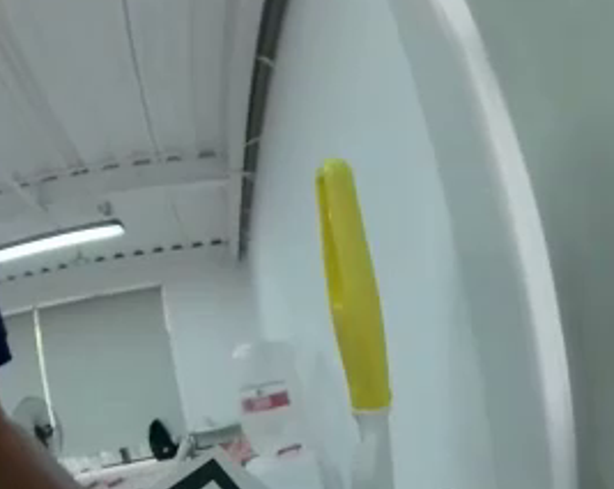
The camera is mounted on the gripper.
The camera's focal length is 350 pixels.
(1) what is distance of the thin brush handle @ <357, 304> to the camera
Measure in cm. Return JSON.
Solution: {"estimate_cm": 10}
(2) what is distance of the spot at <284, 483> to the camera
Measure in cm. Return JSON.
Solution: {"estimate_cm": 114}
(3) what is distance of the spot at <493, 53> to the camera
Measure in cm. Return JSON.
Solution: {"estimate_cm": 60}
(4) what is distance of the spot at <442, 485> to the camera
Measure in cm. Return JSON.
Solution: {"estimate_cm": 50}
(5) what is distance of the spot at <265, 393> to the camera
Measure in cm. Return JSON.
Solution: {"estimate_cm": 130}
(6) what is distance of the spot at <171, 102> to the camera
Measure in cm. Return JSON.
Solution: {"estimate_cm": 230}
